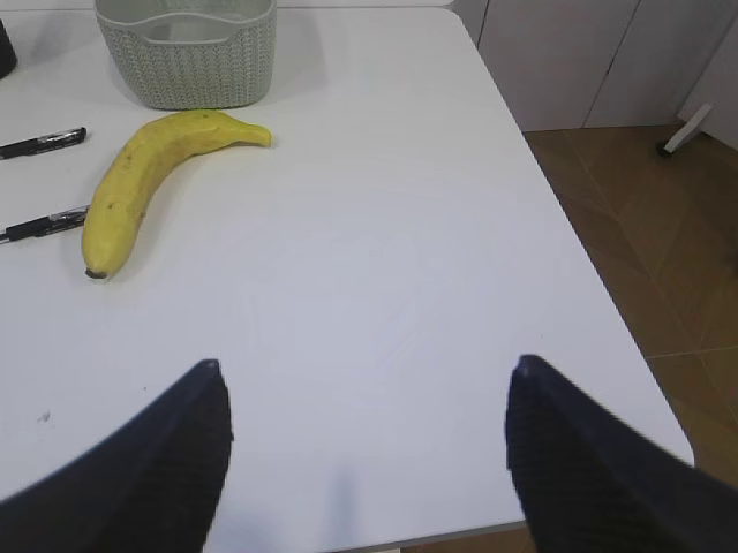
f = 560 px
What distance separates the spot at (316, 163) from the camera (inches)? 20
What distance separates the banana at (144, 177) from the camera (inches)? 17
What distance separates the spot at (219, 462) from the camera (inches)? 4
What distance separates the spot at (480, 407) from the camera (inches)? 14
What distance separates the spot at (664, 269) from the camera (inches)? 53
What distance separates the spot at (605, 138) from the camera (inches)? 65
